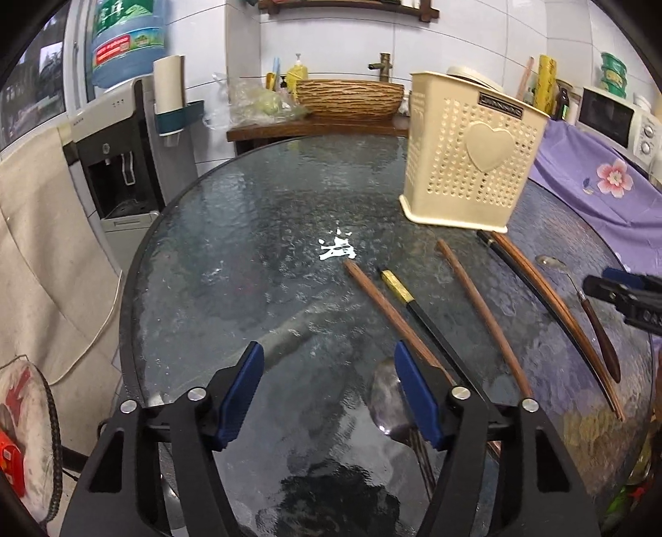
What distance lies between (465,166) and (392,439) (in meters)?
0.233

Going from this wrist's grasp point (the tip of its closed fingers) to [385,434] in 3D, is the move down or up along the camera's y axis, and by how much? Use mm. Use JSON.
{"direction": "down", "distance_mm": 47}

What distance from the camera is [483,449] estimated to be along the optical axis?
4.6 centimetres

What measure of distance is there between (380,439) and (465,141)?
241mm

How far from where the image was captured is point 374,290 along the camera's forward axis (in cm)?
17.8

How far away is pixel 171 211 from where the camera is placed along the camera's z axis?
0.281 meters

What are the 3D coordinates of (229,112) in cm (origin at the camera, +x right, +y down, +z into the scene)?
(-33.2, -53.9, 65.1)

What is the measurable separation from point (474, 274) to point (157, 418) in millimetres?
238

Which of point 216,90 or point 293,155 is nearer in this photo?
point 293,155

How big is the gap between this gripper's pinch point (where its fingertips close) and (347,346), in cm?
2.6

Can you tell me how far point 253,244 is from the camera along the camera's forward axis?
22.6 centimetres

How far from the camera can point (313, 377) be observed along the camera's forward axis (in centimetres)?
13.8

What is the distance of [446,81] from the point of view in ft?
0.480

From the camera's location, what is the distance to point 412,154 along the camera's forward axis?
234 mm

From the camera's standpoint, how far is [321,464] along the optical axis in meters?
0.102

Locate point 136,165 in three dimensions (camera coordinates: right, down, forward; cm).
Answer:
(-55.4, -32.0, 51.0)

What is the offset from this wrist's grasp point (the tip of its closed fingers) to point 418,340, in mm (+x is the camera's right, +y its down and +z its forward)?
(55, 5, 18)

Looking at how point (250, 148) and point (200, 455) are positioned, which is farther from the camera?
point (250, 148)

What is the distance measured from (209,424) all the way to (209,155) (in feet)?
3.129

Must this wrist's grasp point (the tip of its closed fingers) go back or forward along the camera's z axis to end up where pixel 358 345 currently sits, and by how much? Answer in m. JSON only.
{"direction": "forward", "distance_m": 0.023}

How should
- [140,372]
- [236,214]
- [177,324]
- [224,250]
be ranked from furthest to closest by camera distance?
1. [236,214]
2. [224,250]
3. [177,324]
4. [140,372]

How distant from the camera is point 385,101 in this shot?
651 mm

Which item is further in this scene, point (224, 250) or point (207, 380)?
point (224, 250)

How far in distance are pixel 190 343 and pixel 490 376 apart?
20.0 centimetres

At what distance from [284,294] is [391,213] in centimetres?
15.5

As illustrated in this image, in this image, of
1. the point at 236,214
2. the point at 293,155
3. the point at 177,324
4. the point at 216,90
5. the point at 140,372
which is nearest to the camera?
the point at 140,372

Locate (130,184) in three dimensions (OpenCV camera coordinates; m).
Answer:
(-0.617, -0.287, 0.563)
